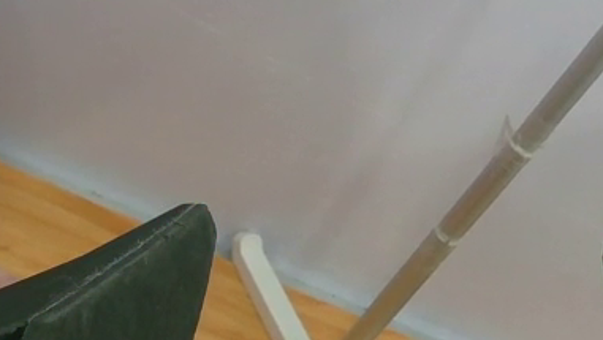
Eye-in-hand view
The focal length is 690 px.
Looking at this photo, what's the depth of the spot at pixel (0,225) in centimetres?
Approximately 68 cm.

What's the depth of the spot at pixel (76,204) in this frame in centimetres?
74 cm.

Based on this photo, what's the distance between the spot at pixel (76,204) and the spot at pixel (329,68) in centimetres?
That's roughly 30 cm.

Camera distance of the spot at pixel (98,124) in centimetres?
Somewhere near 72 cm.

Depth estimate for the spot at pixel (383,103), please. Measure in centimetres.
Looks like 66 cm.

